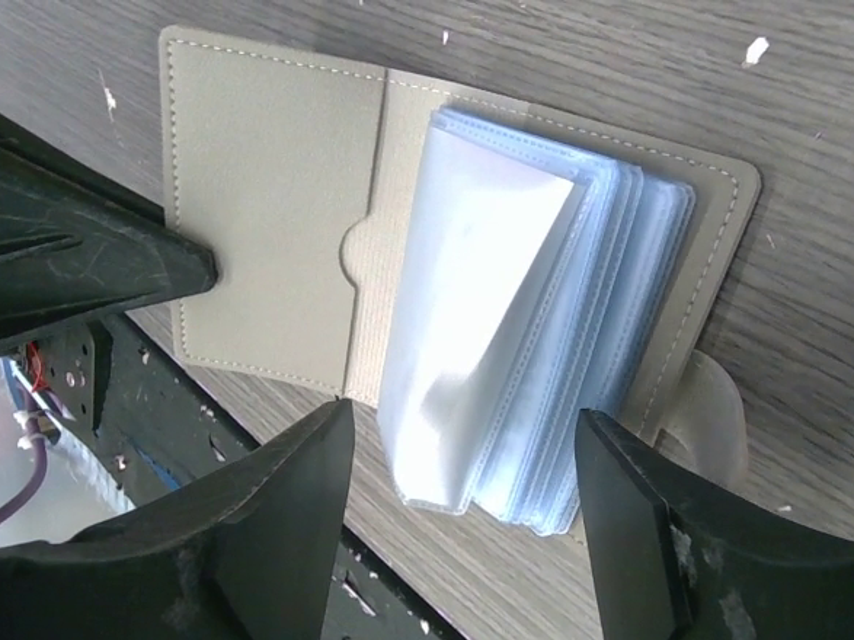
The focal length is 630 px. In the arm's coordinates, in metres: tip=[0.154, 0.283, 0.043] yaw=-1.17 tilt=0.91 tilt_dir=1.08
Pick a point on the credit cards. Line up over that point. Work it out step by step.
Credit cards: at (534, 335)
Going straight down, the gripper lands at: (475, 415)
Error right in the image ≈ 0.012 m
Error up in the image ≈ 0.021 m
Image right, in the arm's axes = (cos(yaw), sin(yaw)) = (cos(-1.17), sin(-1.17)) = (0.390, -0.921)
Image up, in the arm's axes = (-sin(yaw), cos(yaw)) = (0.921, 0.390)
Move = error right * image right + error up * image up = 0.012 * (0.390, -0.921) + 0.021 * (0.921, 0.390) = (0.024, -0.003) m
New position = tip + move = (0.154, 0.283) + (0.024, -0.003) = (0.178, 0.280) m
Distance to move = sqrt(0.024^2 + (-0.003)^2) = 0.024 m
Lined up already (within 0.02 m)? 0.024 >= 0.02, so no
